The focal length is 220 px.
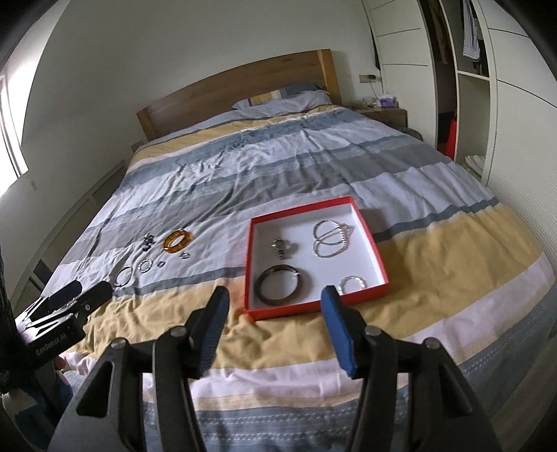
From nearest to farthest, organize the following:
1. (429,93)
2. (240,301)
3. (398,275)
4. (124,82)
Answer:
(398,275) < (240,301) < (429,93) < (124,82)

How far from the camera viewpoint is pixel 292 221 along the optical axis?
0.433 meters

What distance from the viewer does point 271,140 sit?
3.089 feet

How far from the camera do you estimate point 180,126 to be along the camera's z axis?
5.478 feet

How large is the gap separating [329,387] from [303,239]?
10.47 inches

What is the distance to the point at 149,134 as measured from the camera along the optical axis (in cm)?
166.6

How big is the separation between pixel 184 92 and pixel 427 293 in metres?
2.080

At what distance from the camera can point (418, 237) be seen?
31.8 cm

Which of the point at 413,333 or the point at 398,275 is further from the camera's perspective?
the point at 398,275

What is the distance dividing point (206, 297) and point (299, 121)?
1.125m

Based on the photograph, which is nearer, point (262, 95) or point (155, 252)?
point (155, 252)

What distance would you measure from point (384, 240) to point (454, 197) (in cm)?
22.9

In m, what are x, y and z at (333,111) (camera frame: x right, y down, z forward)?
(0.344, -0.719, 1.172)

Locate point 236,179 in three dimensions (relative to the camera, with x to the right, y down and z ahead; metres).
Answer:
(-0.138, -0.157, 0.693)

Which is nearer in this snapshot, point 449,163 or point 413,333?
point 413,333

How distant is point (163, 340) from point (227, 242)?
1.282 feet

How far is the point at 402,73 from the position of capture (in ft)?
3.887

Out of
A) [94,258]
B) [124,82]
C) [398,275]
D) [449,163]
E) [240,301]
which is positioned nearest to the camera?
[398,275]

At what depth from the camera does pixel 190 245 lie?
0.471 meters

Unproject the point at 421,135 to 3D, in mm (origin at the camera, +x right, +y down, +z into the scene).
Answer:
(1143, -735, 1312)

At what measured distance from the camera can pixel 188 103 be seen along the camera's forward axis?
1562 mm

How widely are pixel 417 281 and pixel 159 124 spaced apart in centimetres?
218.6

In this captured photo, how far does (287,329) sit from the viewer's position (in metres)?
0.270
